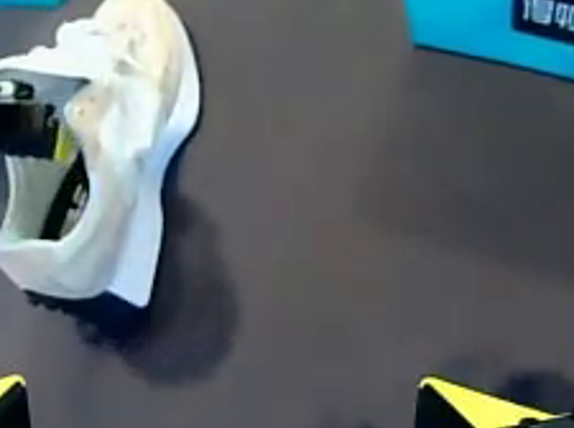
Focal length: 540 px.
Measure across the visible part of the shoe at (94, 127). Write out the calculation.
True size ≈ 25.3 cm
Edges: (94, 16), (94, 329)
Size in pixels = 329 − 16 = 313 px
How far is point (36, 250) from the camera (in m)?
0.33
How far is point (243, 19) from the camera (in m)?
0.46
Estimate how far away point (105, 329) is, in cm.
40.8
